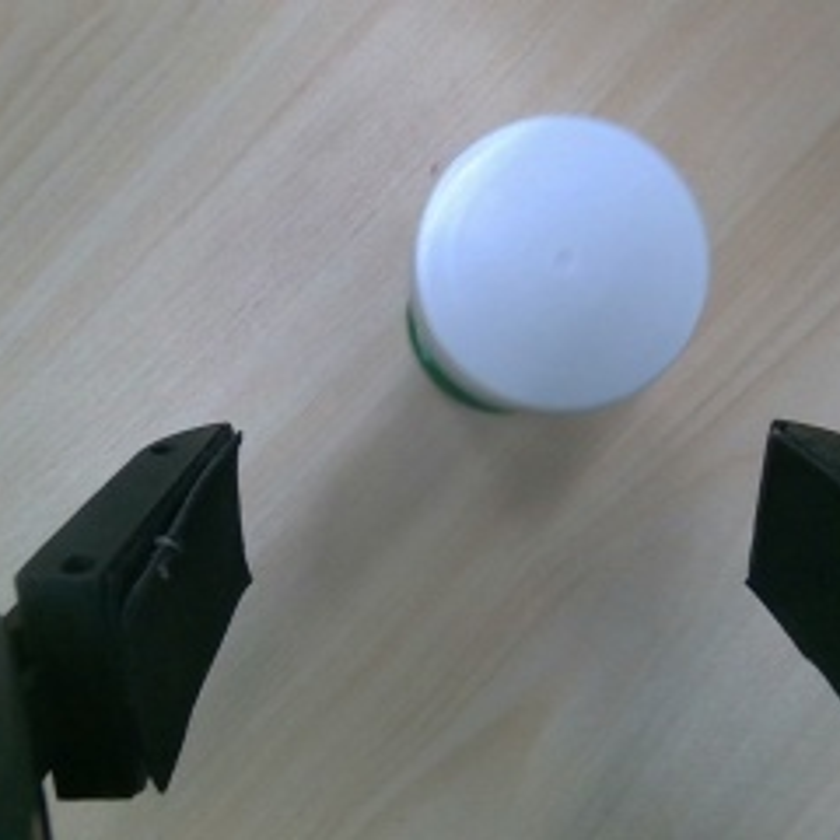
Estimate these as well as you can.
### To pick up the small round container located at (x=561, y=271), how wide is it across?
0.034 m or so.

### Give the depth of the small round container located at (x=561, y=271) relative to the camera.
It's about 0.087 m away.

